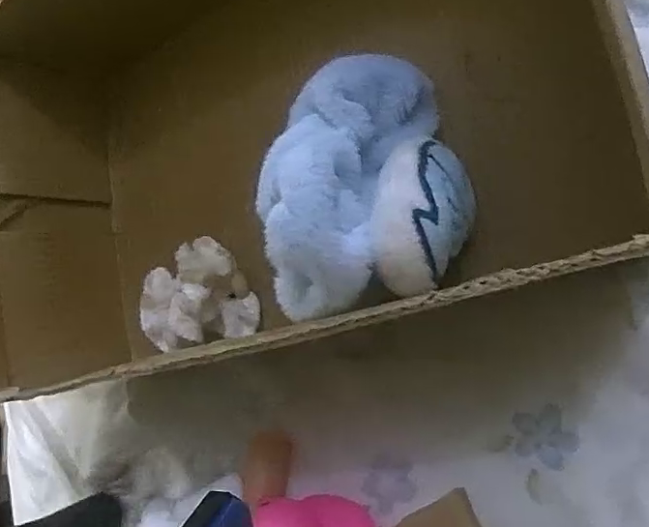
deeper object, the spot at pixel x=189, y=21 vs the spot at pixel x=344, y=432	the spot at pixel x=189, y=21
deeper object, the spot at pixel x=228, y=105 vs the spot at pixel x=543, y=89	the spot at pixel x=228, y=105
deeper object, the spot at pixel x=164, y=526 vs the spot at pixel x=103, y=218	the spot at pixel x=103, y=218
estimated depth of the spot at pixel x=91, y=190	13 in
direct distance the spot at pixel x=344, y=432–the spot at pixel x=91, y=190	8 in
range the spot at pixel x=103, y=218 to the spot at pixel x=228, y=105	4 in
